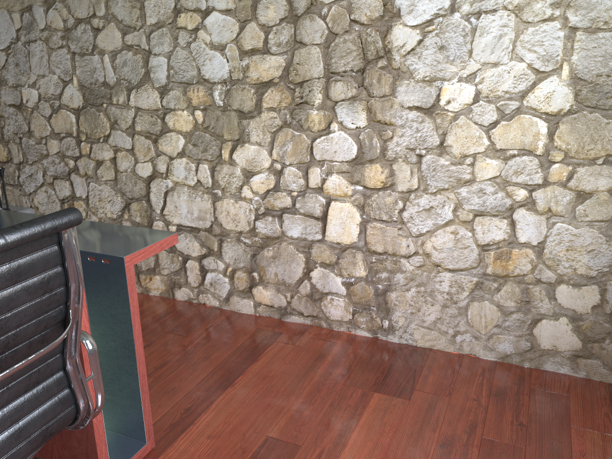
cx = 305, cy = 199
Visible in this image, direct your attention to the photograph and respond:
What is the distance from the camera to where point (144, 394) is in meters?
1.81

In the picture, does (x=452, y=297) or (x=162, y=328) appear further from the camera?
(x=162, y=328)

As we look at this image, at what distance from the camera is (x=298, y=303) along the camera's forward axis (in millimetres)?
2723

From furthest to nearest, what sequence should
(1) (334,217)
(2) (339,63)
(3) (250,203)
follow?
(3) (250,203) > (1) (334,217) > (2) (339,63)

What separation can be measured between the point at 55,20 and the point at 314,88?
1613 mm

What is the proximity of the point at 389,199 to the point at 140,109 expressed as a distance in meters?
1.45

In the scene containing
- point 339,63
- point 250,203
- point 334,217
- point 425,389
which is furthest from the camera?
point 250,203

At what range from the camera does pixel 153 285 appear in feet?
10.2

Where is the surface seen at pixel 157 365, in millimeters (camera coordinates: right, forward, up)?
(-674, 2402, -751)

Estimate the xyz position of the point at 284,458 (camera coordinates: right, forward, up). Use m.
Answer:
(-0.07, 1.81, -0.88)

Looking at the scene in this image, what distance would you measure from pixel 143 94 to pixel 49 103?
0.73m

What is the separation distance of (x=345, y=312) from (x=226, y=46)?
1.42m

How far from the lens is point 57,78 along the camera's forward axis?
3.06 meters

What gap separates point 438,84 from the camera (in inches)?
85.7

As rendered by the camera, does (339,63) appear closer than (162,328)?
Yes

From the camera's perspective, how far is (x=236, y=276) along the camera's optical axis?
2.85 meters

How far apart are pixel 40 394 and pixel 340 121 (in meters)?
1.61

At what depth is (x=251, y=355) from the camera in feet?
8.08

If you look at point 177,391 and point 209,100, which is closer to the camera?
point 177,391

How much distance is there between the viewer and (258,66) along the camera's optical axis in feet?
8.20

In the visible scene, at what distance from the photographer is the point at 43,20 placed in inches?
118

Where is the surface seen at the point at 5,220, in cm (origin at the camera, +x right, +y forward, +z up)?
(-120, 211, -8)

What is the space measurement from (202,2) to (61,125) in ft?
4.07
